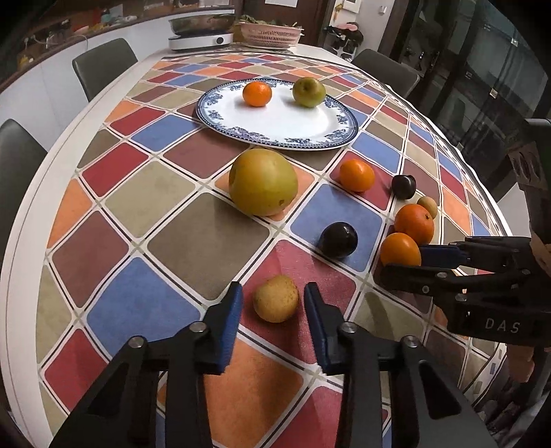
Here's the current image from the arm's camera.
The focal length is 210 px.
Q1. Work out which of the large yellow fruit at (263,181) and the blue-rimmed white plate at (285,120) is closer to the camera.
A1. The large yellow fruit

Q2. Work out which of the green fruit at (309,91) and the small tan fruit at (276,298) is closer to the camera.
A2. The small tan fruit

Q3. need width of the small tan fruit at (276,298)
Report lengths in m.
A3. 0.027 m

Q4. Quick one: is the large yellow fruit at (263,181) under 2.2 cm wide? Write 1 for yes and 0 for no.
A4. 0

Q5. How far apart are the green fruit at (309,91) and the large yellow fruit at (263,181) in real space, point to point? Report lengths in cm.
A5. 20.9 cm

